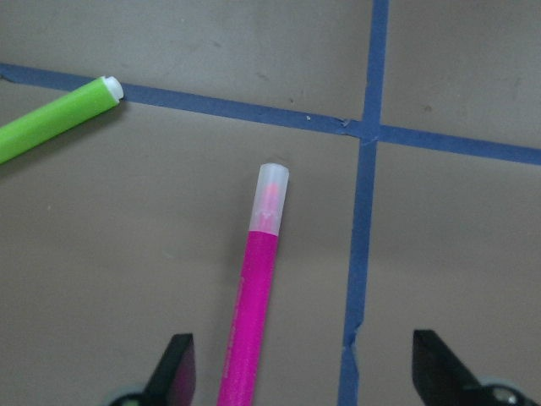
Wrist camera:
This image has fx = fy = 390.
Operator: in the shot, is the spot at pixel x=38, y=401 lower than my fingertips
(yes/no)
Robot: yes
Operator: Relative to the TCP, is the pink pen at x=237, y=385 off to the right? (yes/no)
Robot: no
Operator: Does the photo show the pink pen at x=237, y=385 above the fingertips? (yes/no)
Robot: no
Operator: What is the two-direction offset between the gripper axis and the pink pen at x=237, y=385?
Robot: left by 0.028 metres, down by 0.029 metres
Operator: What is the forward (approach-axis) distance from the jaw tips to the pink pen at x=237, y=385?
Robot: 0.019 metres
